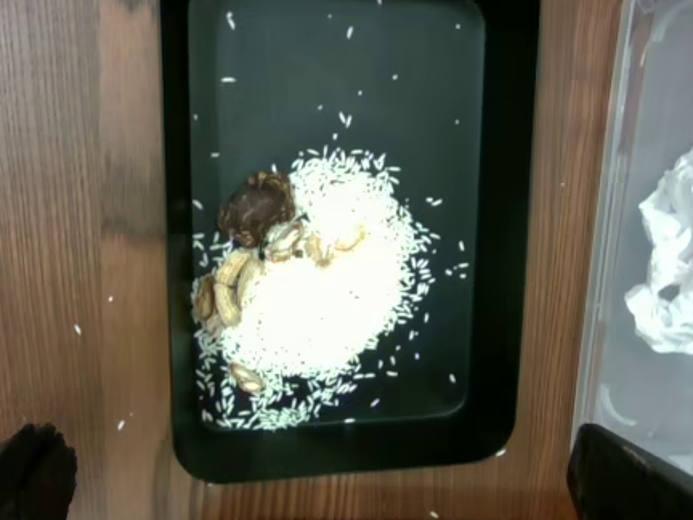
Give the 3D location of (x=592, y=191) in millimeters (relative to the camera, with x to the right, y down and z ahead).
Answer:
(154, -43, 333)

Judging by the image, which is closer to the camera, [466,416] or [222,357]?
[222,357]

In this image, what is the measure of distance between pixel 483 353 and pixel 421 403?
0.163 feet

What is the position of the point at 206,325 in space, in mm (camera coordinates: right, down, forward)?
(-79, 37, 289)

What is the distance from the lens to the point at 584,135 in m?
0.327

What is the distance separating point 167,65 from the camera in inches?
10.62

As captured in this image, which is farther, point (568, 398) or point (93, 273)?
point (568, 398)

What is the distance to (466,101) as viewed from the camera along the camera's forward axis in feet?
1.008

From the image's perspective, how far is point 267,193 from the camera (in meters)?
0.278

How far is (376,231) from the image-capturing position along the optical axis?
0.303 m

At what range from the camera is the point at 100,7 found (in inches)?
10.29

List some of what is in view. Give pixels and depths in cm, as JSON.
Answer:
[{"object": "black tray", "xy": [337, 450], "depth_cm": 31.3}]

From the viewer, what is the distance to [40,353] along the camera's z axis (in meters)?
0.276

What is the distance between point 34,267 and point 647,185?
0.364 m

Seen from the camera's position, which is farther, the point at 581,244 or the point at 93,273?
the point at 581,244

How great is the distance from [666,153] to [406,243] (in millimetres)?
176

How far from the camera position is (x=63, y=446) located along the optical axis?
3.55 inches

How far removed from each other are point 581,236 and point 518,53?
11.9 cm
